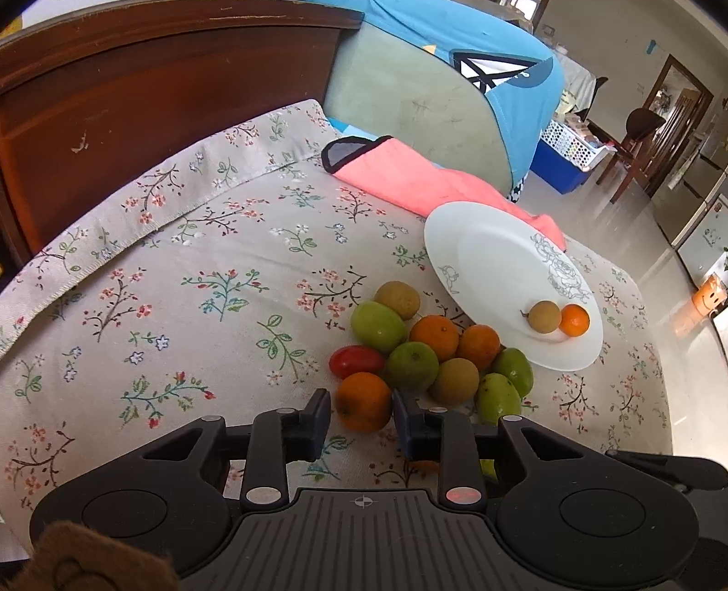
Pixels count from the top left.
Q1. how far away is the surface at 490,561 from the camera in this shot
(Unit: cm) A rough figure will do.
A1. Looks like 4 centimeters.

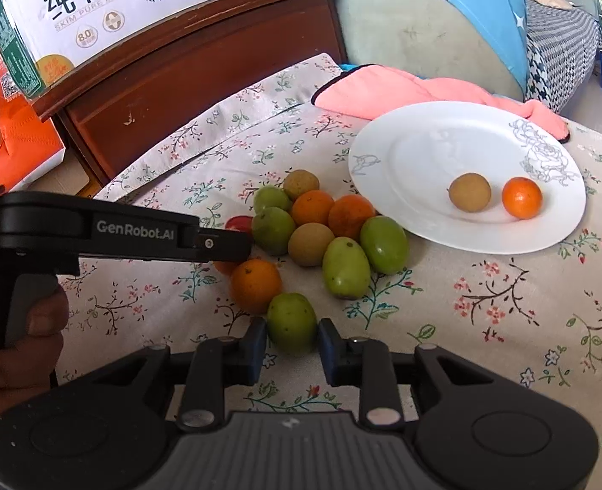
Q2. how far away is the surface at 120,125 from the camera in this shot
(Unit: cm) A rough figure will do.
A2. Looks like 33 centimeters.

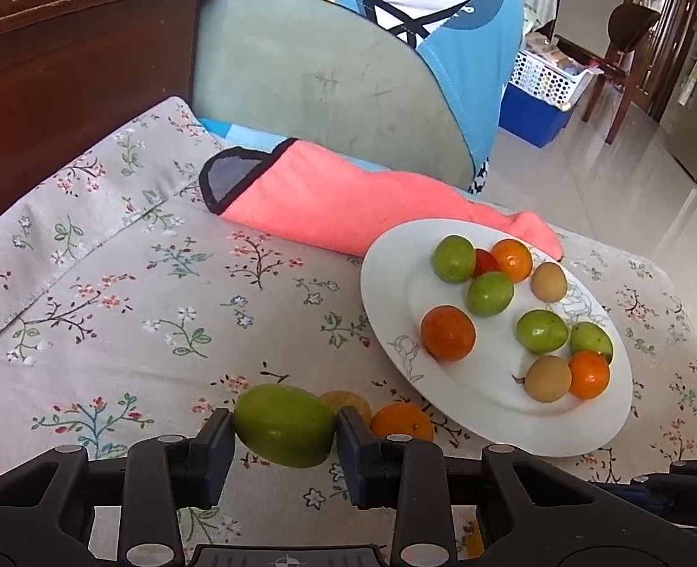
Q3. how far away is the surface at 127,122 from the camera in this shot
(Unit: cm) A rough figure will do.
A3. Looks like 35 centimeters.

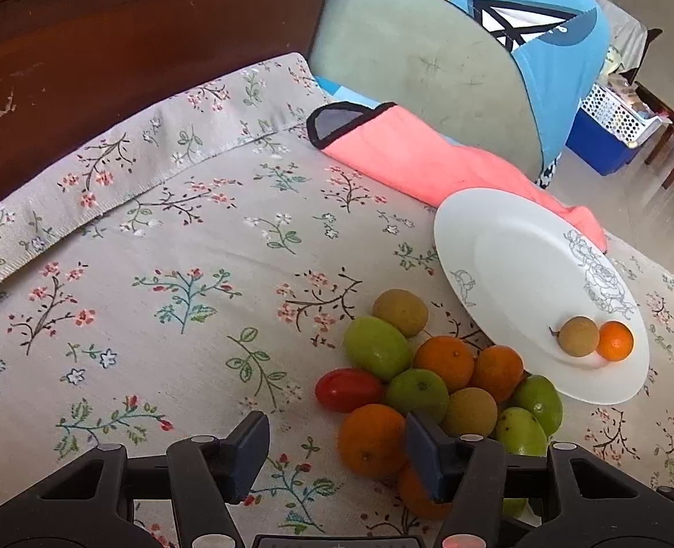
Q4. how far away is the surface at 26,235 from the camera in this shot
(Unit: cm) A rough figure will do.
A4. Looks like 19 centimeters.

